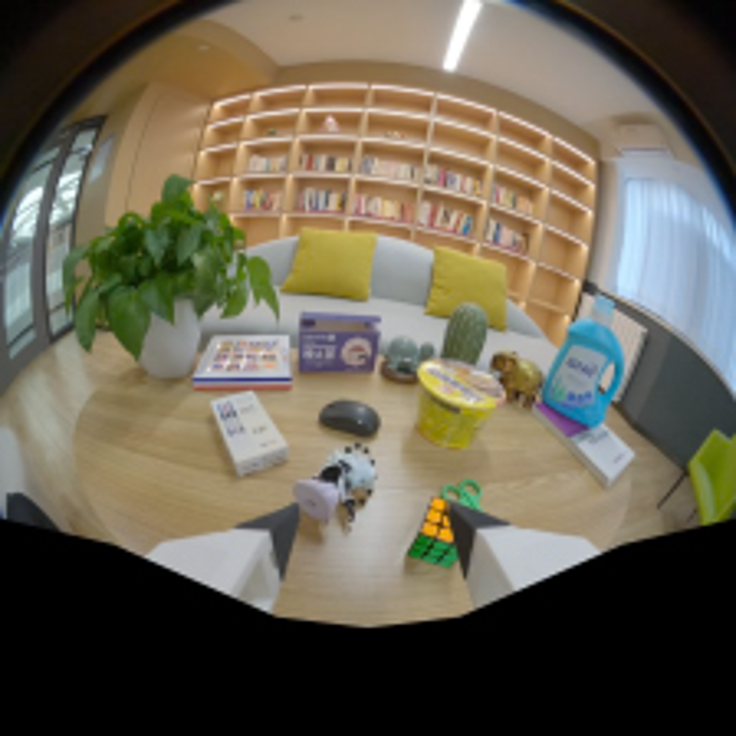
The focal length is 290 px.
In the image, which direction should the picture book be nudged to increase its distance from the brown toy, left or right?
Left
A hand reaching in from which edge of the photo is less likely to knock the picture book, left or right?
Right
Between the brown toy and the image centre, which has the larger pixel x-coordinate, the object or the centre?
The object
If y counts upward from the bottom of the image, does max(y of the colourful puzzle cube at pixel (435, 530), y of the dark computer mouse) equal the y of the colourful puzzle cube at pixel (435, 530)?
No
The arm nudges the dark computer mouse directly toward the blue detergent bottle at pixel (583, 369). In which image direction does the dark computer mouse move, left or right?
Right
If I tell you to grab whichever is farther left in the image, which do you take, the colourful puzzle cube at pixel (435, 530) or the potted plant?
The potted plant
